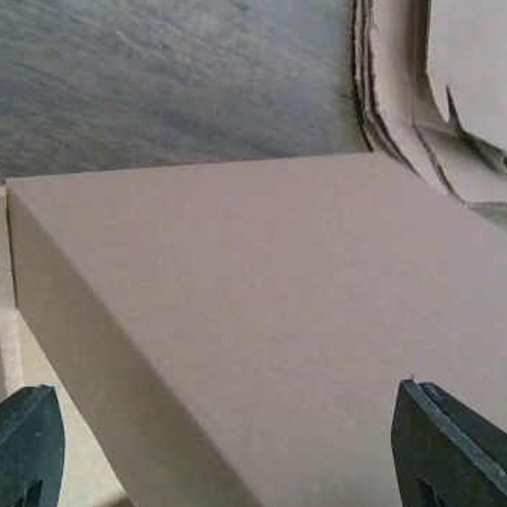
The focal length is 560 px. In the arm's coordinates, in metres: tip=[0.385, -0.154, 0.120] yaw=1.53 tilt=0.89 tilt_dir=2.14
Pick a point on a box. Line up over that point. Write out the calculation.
Box: pixel (234, 315)
Where the gripper would land: (154, 393)
Gap right in the picture: about 0.027 m
Gap up in the picture: about 0.012 m
Picture right, in the arm's axes = (cos(yaw), sin(yaw)) = (cos(1.53), sin(1.53)) = (0.041, 0.999)
Picture up, in the arm's axes = (-sin(yaw), cos(yaw)) = (-0.999, 0.041)
Move = gap right * picture right + gap up * picture up = 0.027 * (0.041, 0.999) + 0.012 * (-0.999, 0.041) = (-0.011, 0.027) m
Goal = tip + move = (0.385, -0.154) + (-0.011, 0.027) = (0.374, -0.127) m
Distance to move = sqrt((-0.011)^2 + 0.027^2) = 0.029 m
Already lined up (within 0.02 m)? 0.029 >= 0.02, so no
